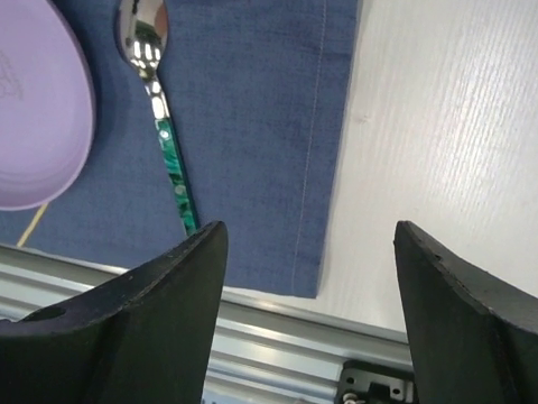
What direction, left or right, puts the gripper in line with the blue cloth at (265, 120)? left
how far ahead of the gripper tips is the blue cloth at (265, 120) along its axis approx. 15 centimeters
